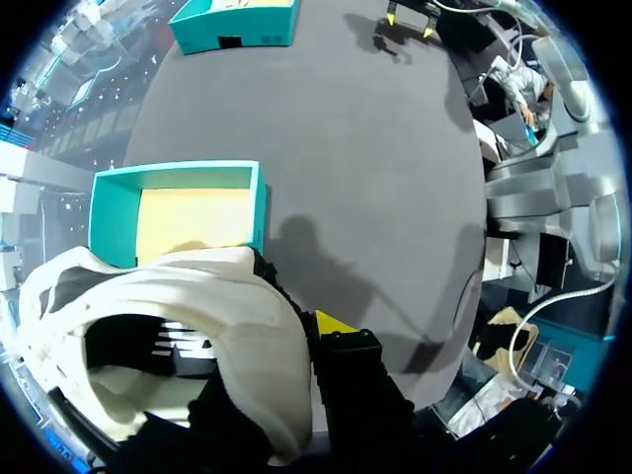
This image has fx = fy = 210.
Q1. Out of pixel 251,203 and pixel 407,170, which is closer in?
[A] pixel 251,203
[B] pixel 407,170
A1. [A]

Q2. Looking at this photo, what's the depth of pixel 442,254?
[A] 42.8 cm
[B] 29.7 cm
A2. [A]

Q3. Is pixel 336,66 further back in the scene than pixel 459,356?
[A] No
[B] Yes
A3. [A]

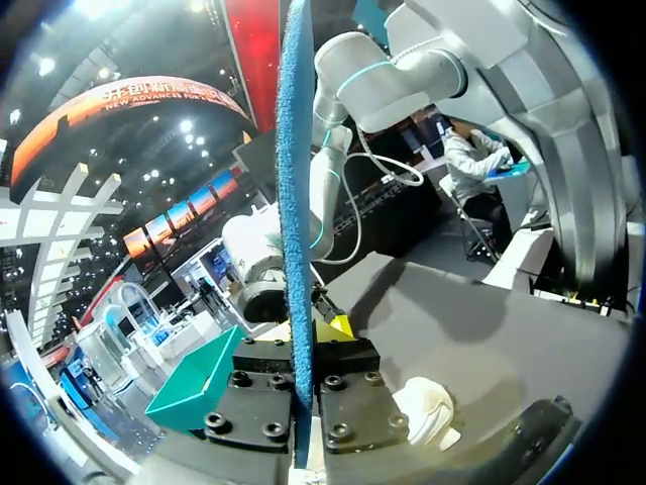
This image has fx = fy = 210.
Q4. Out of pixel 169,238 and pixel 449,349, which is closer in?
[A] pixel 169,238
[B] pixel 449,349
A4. [B]

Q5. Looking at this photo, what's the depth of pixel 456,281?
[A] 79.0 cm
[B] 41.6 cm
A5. [B]

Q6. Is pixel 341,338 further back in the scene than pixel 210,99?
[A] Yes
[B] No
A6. [B]

